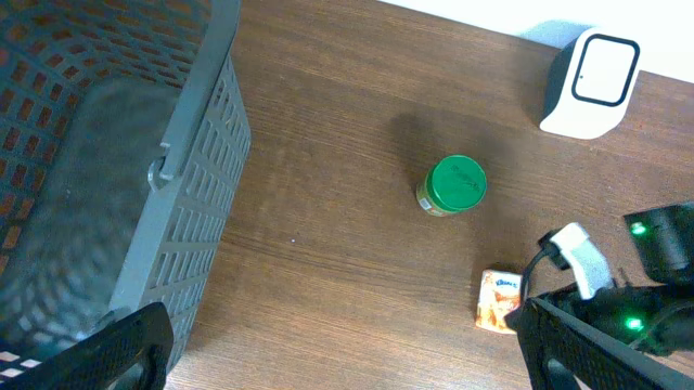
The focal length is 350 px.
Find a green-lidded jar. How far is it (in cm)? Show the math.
Position in the image: (451, 190)
Edge pixels: (432, 168), (471, 207)
Size in the image = sqrt((471 - 432)**2 + (207 - 168)**2) = 55 px
Actual size ~ 6.5 cm
Depth = focal length * actual size / size in the image = 350 * 6.5 / 55 = 41.4 cm
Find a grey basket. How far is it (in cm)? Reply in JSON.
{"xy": [126, 133], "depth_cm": 48.4}
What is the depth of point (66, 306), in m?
0.443
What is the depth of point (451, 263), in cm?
49.0
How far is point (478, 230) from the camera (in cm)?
50.0
